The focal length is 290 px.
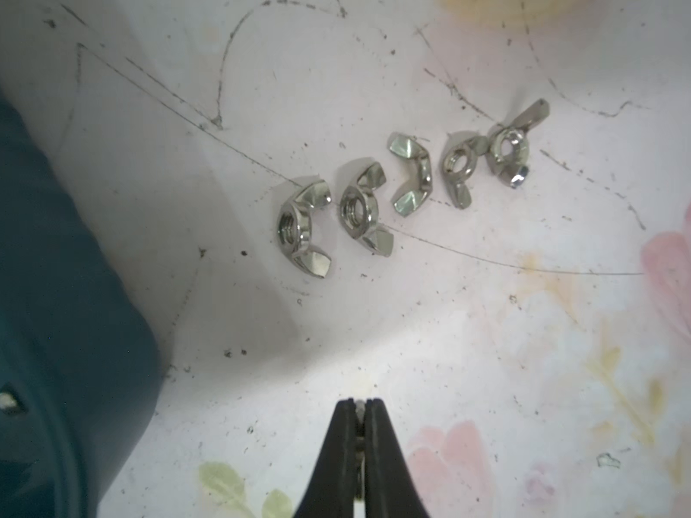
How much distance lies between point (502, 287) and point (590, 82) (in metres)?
0.112

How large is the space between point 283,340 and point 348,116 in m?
0.099

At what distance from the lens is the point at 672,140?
0.155 meters

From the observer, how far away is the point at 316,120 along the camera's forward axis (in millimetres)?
128

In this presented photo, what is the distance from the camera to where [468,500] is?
0.500ft

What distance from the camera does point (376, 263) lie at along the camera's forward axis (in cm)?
13.7

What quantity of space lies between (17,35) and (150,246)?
84mm

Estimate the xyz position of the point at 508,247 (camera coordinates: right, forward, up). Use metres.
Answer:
(0.084, 0.146, 0.006)

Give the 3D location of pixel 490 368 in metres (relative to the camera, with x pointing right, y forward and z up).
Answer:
(0.076, 0.149, -0.054)

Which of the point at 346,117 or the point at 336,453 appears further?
the point at 346,117

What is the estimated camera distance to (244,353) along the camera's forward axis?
132mm

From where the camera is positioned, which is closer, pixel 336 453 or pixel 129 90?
pixel 336 453

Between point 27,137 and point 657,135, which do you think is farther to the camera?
point 657,135

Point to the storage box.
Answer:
[17, 268]

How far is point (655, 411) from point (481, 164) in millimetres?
177

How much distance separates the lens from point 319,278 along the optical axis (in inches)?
5.25

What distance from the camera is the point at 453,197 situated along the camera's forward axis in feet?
0.455

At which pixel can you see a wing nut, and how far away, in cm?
[372, 213], 12.6 cm

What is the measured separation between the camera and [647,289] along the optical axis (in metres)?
0.160
